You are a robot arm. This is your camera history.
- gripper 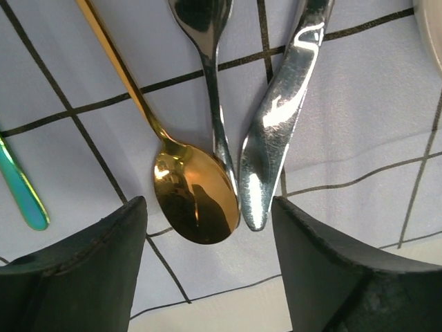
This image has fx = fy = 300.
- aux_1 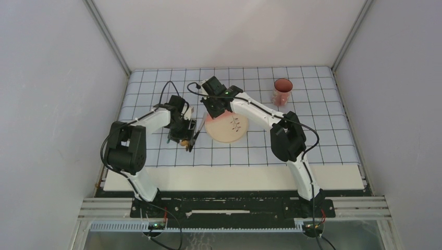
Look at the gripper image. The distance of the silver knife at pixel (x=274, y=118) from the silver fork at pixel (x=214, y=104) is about 2.8 cm.
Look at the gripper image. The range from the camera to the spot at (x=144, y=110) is 12.1 cm.
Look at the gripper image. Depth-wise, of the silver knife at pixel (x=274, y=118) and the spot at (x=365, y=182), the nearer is the silver knife at pixel (x=274, y=118).
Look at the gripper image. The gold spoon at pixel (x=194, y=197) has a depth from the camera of 14.5 cm.
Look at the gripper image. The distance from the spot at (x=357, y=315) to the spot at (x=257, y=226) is 11.8 cm.
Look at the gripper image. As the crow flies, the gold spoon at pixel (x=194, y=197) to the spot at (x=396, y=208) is 13.6 cm.
